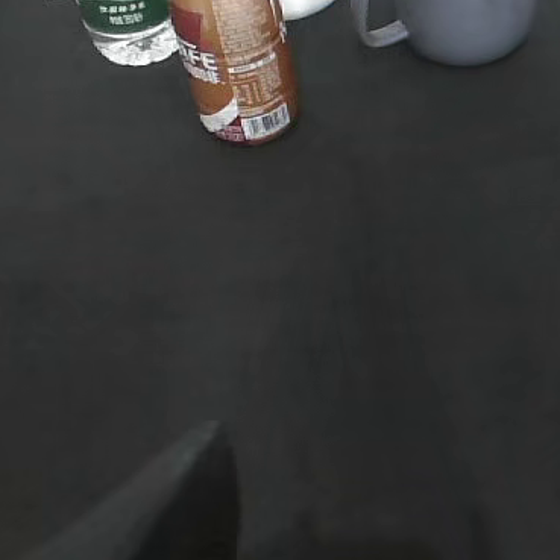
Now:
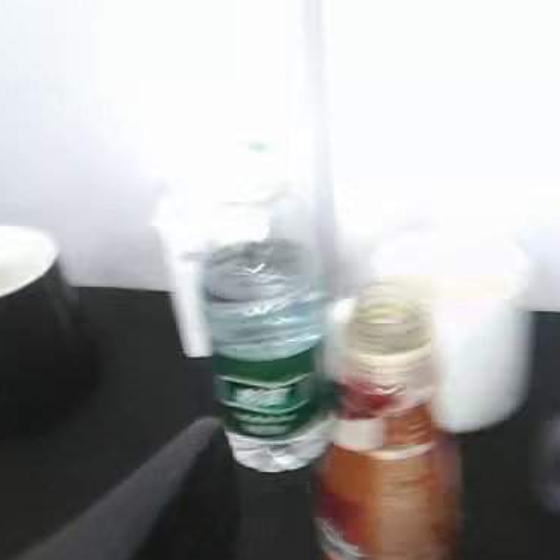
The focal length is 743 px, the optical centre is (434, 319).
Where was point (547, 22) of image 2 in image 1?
out of view
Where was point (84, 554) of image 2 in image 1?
on the gripper
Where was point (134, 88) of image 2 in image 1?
out of view
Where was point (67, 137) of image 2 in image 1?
out of view
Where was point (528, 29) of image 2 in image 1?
out of view
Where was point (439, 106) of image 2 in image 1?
out of view
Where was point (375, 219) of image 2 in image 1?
out of view
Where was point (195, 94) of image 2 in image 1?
out of view
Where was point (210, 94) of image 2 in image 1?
out of view
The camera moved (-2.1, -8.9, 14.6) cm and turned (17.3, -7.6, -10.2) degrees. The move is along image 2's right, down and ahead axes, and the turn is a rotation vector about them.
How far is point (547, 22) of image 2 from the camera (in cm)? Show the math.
In image 1: out of view, so can't triangulate
Depth by eye ≈ 47.1 cm
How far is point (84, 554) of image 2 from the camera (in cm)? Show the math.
In image 1: it moves with the camera, so can't triangulate
Depth by eye ≈ 7.7 cm
